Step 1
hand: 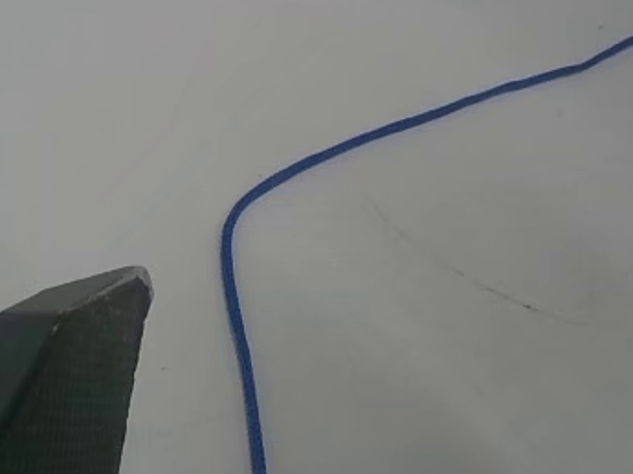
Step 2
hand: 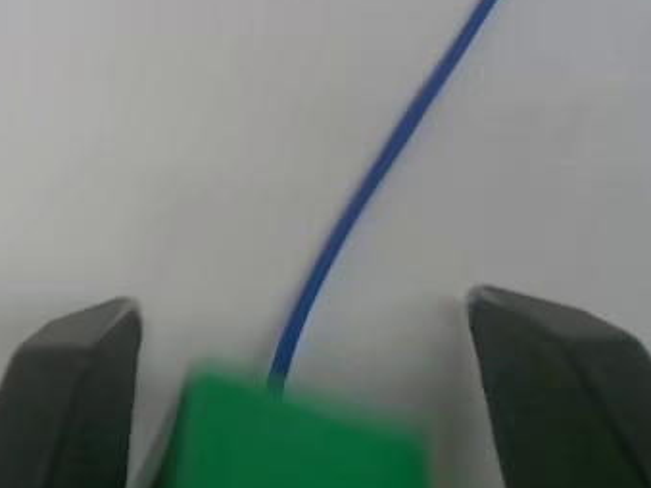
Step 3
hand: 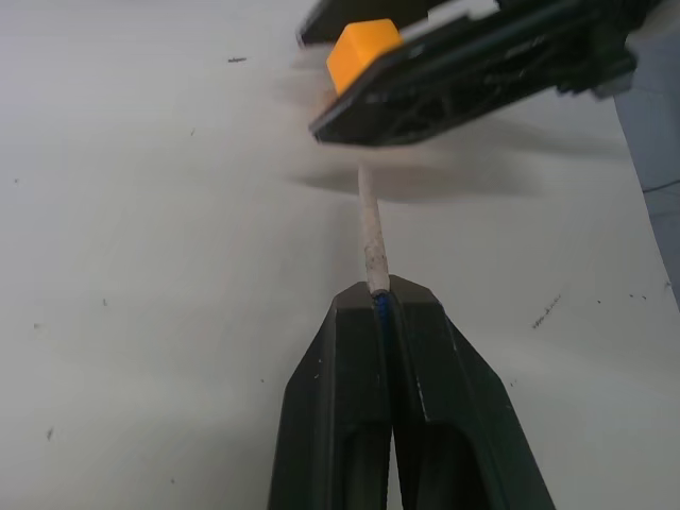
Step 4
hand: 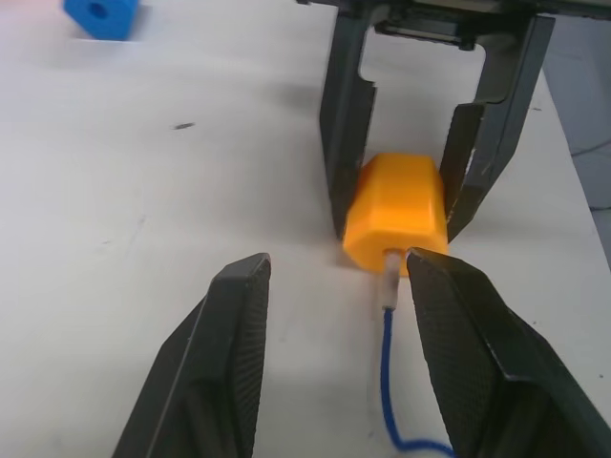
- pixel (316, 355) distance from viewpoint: 0.111 m
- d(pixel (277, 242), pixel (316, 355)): 0.039 m
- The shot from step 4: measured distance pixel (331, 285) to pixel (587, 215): 0.105 m
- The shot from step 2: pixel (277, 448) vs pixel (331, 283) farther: Pixel (331, 283)
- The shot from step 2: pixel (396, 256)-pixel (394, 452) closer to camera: Pixel (394, 452)
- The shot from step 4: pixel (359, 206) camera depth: 0.115 m
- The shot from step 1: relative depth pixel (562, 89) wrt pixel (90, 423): 0.130 m
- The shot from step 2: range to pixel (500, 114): 0.118 m
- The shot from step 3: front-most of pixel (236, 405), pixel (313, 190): Pixel (236, 405)
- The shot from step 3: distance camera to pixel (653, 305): 0.130 m
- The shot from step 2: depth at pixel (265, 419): 0.083 m
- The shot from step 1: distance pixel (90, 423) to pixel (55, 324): 0.013 m
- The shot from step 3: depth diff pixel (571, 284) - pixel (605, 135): -0.039 m
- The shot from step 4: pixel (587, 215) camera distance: 0.142 m
